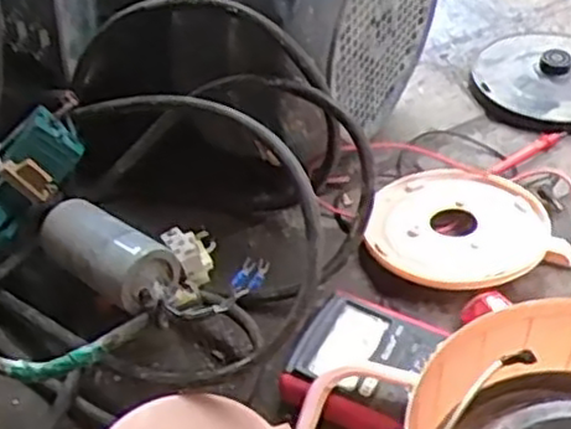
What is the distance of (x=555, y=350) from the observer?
1.079ft

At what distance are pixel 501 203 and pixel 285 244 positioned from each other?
0.178 m

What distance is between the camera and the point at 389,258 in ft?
2.023

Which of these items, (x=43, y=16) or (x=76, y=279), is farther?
(x=43, y=16)

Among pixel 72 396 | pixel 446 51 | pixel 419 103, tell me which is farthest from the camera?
pixel 446 51

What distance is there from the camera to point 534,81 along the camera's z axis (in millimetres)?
783

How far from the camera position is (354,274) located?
0.630 m

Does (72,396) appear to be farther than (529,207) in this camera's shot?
No

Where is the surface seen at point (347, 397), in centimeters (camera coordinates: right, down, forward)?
(3.9, 11.5, 50.7)

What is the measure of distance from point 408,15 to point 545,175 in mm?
181

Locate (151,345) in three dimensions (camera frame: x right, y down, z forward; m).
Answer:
(-0.097, 0.094, 0.577)

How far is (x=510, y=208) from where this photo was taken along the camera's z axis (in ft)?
2.139

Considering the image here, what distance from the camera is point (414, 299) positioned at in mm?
599

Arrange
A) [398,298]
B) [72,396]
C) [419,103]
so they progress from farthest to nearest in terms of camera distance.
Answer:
[419,103] > [398,298] > [72,396]

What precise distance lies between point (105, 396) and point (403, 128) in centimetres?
36.9

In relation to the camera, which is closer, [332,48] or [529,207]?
[332,48]

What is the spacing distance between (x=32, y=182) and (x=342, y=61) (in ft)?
0.812

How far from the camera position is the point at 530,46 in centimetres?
83.5

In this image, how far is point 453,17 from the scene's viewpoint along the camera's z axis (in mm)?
913

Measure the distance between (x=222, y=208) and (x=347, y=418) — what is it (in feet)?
0.790

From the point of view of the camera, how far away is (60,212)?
22.76 inches

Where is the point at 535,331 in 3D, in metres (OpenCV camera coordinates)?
(0.101, 0.047, 0.326)

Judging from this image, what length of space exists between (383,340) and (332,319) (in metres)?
0.037
